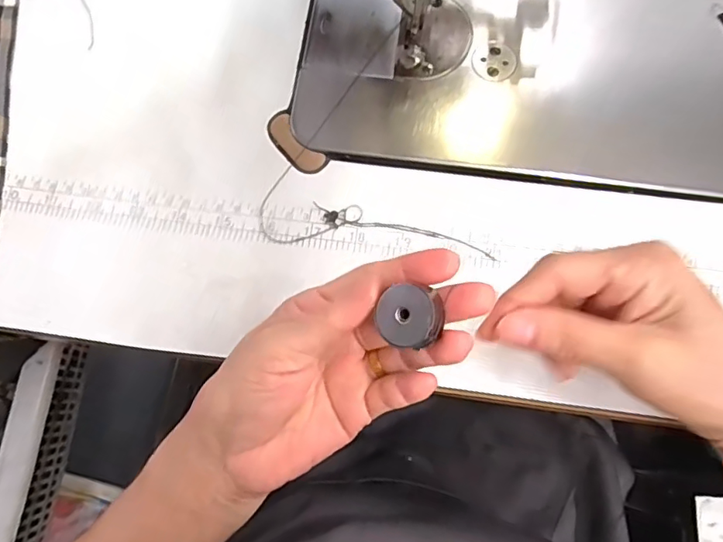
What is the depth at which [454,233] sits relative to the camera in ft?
0.971

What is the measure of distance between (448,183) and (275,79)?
12.3 cm

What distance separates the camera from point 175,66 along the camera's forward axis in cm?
33.0

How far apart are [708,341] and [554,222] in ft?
0.382

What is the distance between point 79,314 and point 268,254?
108 millimetres

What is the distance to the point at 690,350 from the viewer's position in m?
0.195

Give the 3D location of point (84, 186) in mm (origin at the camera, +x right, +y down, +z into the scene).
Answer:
(-160, -49, 308)

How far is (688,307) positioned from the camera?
199 mm

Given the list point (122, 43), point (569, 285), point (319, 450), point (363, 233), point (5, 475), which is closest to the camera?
point (569, 285)

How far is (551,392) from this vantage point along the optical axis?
27.5 centimetres

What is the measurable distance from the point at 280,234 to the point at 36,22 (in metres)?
0.213

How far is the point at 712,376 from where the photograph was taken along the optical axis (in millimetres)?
195

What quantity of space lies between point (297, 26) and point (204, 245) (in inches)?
5.93

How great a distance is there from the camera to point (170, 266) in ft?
0.973

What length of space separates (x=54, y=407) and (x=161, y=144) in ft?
0.916

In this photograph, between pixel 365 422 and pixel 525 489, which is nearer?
pixel 365 422

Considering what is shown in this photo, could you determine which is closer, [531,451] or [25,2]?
[25,2]

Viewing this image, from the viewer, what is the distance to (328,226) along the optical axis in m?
0.299

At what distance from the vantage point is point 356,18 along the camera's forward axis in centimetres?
33.2

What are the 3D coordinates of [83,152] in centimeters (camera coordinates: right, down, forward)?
(-16.3, -7.0, 31.3)

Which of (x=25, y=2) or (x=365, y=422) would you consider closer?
(x=365, y=422)

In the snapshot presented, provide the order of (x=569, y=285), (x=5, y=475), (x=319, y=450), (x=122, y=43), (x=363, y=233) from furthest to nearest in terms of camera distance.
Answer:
(x=5, y=475)
(x=122, y=43)
(x=363, y=233)
(x=319, y=450)
(x=569, y=285)

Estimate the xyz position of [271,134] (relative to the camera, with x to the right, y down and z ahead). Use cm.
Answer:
(-5.3, -8.0, 31.4)
